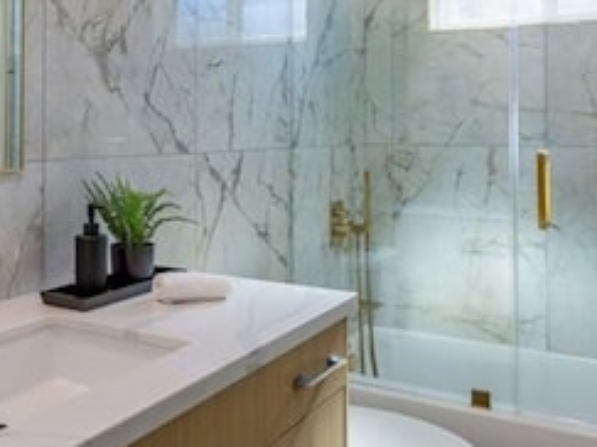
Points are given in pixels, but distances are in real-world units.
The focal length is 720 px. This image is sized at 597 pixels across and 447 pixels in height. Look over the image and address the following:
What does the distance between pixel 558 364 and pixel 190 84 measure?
6.51 feet

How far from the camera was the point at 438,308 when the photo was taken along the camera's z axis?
335cm

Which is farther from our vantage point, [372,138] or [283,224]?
[372,138]

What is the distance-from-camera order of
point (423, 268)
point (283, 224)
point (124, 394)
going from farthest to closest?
point (423, 268) > point (283, 224) > point (124, 394)

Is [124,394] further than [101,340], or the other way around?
[101,340]

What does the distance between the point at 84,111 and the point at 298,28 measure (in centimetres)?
136

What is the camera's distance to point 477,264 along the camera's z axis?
331 centimetres

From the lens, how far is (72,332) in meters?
1.37

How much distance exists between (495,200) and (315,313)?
198 centimetres

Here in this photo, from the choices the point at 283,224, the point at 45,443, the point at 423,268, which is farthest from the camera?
the point at 423,268

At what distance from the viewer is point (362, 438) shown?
2.16 meters

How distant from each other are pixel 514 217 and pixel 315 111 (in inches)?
38.1

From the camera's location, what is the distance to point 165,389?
1.04 m

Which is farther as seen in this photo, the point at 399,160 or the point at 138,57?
the point at 399,160

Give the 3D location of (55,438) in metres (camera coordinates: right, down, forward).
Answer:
(-0.29, 0.25, 0.86)

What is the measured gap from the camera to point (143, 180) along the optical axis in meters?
1.88

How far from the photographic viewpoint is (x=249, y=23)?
2.42m

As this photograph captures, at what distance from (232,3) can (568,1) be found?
1.59 meters

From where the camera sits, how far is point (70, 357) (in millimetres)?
1375

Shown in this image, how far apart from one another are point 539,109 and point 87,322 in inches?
94.7

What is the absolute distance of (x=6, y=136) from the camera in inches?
56.1

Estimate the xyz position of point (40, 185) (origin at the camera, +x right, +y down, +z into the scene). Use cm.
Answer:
(-57, -8, 153)

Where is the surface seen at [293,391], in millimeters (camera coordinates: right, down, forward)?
(-20, 308, 1447)
